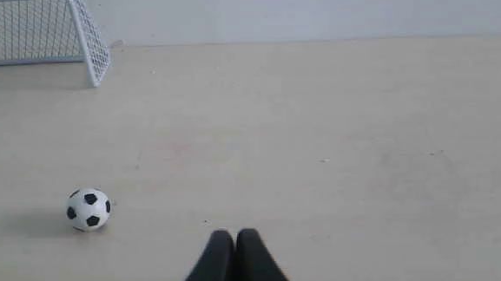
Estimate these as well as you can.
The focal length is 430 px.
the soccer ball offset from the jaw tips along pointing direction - 206 millimetres
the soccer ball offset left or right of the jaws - left by 117 millimetres
